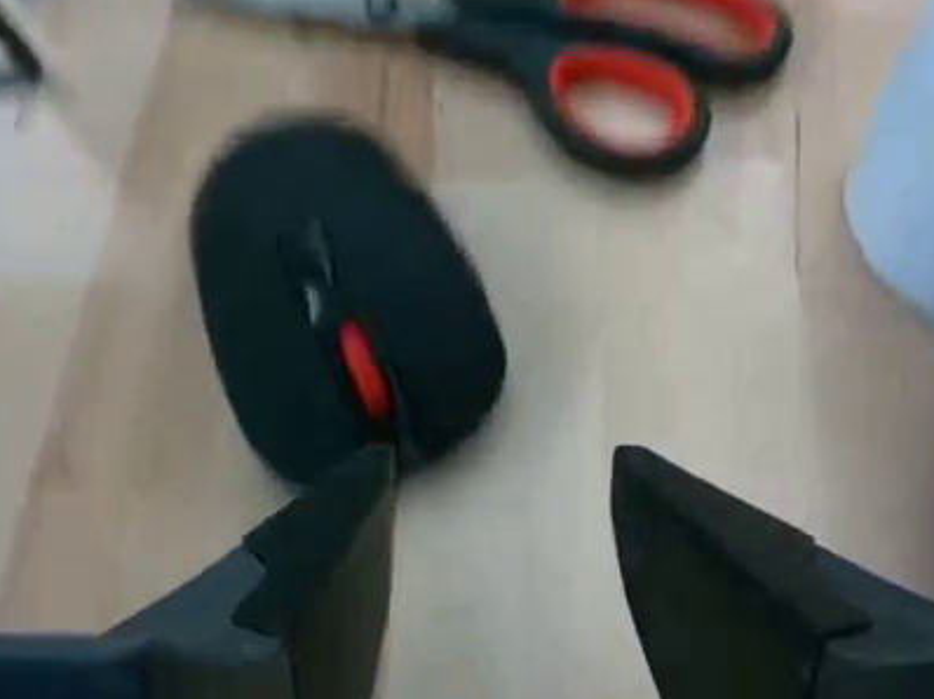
the black mouse @ (346, 324) side relative to gripper (left/right): left
forward gap from the gripper tips along the gripper's axis to the black mouse @ (346, 324) (cm): 5.3
